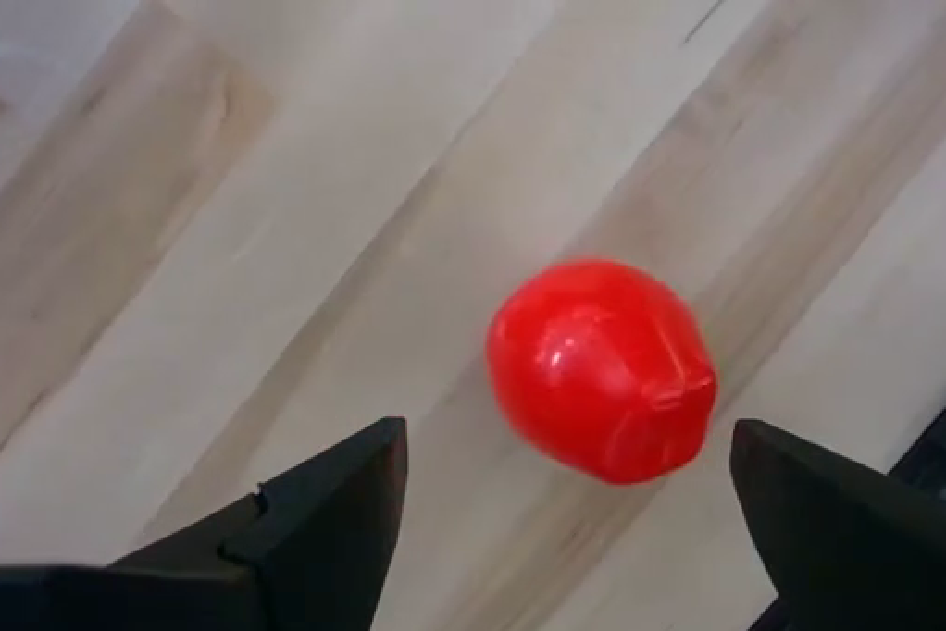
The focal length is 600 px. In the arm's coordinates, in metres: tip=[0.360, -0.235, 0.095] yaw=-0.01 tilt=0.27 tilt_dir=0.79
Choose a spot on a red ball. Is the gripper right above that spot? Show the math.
Red ball: pixel (600, 371)
Spot straight below the gripper: (534, 397)
Error right in the picture: about 0.014 m
Error up in the picture: about 0.007 m
Picture right, in the arm's axes = (cos(yaw), sin(yaw)) = (cos(-0.01), sin(-0.01)) = (1.000, -0.010)
Picture up, in the arm's axes = (-sin(yaw), cos(yaw)) = (0.010, 1.000)
Move = error right * picture right + error up * picture up = 0.014 * (1.000, -0.010) + 0.007 * (0.010, 1.000) = (0.014, 0.007) m
New position = tip + move = (0.360, -0.235) + (0.014, 0.007) = (0.374, -0.228) m
Length of the move = sqrt(0.014^2 + 0.007^2) = 0.016 m
Lined up (within 0.02 m)? 0.016 < 0.02, so yes
